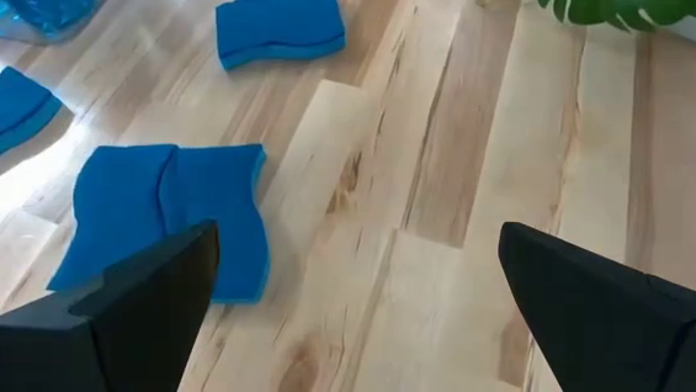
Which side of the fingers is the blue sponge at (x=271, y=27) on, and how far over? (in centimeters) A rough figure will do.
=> Left 6 cm.
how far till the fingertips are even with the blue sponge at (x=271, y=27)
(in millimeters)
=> 256 mm.
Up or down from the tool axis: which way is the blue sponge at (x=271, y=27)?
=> Up.
